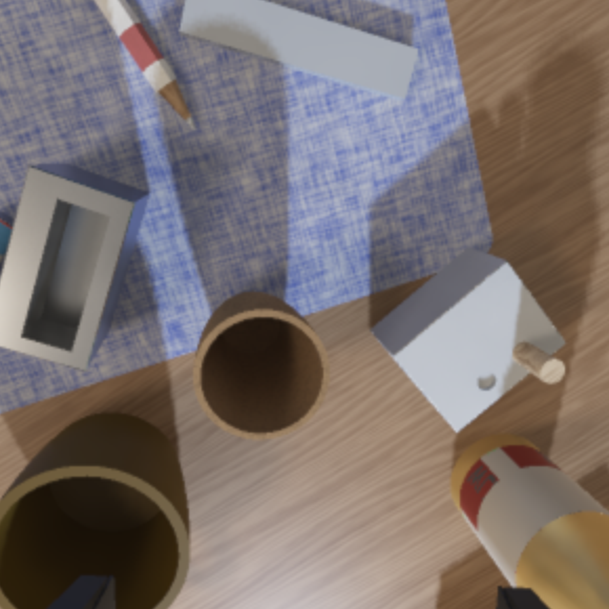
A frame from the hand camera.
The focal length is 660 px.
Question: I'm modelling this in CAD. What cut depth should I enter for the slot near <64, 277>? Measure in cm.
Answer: 3.2

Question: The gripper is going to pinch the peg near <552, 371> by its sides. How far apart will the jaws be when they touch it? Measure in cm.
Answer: 1.1

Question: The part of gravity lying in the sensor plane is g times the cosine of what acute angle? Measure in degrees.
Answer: 76

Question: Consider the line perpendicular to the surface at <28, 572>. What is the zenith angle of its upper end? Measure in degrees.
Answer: 86

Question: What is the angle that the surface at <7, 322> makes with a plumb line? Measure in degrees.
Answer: 90

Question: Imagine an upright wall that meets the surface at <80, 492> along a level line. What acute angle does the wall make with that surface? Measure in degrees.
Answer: 90

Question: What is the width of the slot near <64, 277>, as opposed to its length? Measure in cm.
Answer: 1.9

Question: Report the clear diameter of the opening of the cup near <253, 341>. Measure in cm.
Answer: 4.6

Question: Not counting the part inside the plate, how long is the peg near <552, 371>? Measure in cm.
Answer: 2.8

